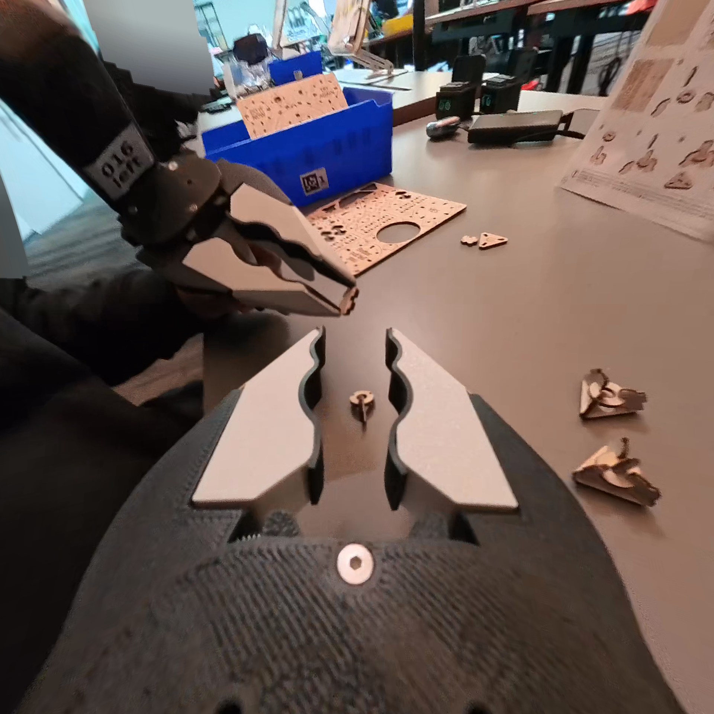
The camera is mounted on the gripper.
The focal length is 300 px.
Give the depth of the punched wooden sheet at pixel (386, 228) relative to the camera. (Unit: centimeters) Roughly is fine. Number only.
38
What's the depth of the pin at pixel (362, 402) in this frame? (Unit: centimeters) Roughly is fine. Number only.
20
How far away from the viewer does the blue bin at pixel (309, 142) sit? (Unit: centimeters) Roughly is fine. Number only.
42
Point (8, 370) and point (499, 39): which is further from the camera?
point (499, 39)
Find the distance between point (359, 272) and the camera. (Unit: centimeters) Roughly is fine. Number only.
32
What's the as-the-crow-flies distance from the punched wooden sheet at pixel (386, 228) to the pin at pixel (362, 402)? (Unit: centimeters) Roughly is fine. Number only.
27
